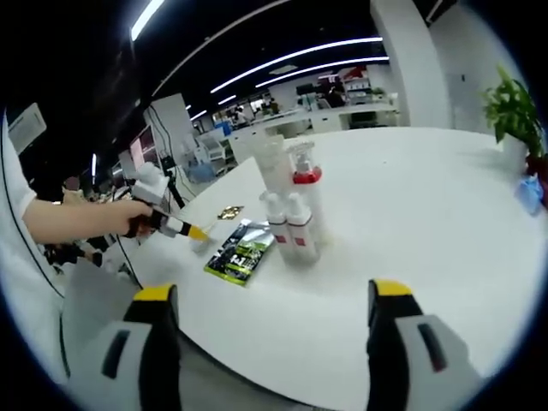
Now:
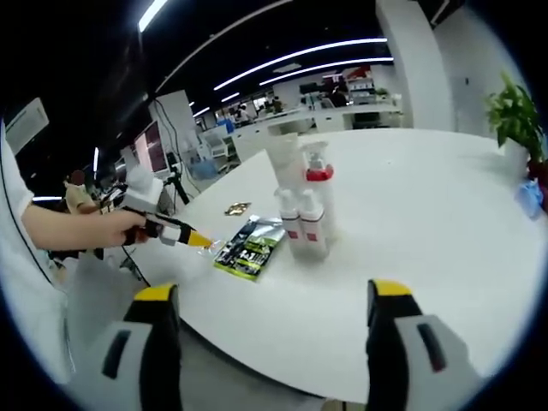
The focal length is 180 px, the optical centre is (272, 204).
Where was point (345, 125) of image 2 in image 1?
[342, 125]
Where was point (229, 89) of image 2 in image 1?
[225, 92]
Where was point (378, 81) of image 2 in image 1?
[374, 81]
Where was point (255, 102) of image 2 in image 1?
[252, 104]
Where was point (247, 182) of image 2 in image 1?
[241, 185]
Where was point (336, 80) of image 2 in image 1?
[332, 80]
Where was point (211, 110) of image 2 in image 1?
[208, 113]
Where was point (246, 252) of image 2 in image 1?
[236, 256]
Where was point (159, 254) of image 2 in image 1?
[154, 259]
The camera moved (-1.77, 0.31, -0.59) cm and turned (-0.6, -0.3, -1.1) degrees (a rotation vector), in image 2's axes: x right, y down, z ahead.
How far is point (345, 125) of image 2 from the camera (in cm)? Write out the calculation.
Match in image 1: (342, 125)
Lens distortion: too large to triangulate
Estimated depth ≈ 211.1 cm
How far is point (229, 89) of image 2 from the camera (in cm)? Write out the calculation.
Match in image 1: (225, 92)
Lens distortion: too large to triangulate
Estimated depth ≈ 472.3 cm
